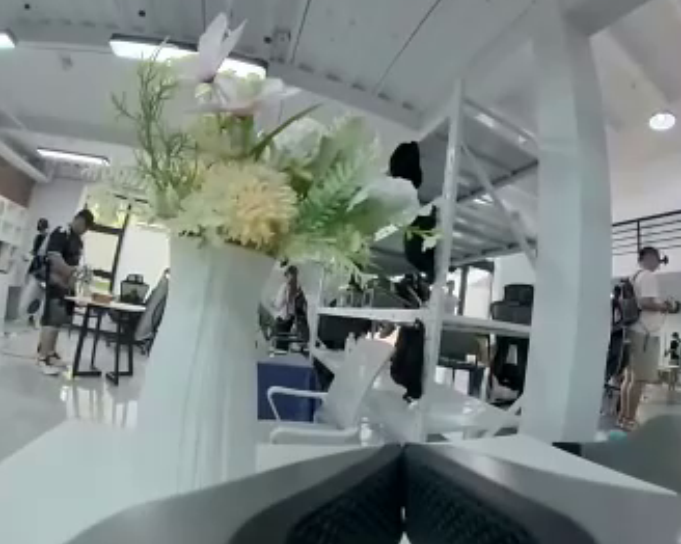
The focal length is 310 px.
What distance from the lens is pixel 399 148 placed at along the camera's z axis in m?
1.405

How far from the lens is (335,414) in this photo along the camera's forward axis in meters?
1.309

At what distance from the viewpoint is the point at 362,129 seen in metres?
0.233

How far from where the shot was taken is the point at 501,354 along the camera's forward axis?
2.402m

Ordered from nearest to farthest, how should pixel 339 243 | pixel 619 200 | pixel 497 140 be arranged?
pixel 339 243 < pixel 497 140 < pixel 619 200

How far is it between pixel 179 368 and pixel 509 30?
244.9 cm

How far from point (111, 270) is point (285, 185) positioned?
554.0cm

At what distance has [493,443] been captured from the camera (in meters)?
0.496

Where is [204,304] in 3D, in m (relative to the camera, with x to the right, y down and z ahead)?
(-0.091, 0.021, 0.206)

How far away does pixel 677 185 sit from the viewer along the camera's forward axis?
3869 millimetres

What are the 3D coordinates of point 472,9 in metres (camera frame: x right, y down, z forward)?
(0.747, -1.690, 1.549)

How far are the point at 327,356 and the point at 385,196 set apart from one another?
2.329 metres

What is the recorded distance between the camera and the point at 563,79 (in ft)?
3.562

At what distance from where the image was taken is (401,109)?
8.826 ft

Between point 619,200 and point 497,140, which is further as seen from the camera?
point 619,200

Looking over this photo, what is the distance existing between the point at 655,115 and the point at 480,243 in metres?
5.866

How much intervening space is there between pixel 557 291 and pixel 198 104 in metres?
1.202

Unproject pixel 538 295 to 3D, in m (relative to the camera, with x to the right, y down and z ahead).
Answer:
(0.768, 0.087, 1.060)

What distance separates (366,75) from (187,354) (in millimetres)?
2806

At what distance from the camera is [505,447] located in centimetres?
47.2

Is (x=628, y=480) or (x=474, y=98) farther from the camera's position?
(x=474, y=98)

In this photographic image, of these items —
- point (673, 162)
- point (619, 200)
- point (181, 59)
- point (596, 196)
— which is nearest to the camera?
point (181, 59)

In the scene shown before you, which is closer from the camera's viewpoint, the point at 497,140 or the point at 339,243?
the point at 339,243
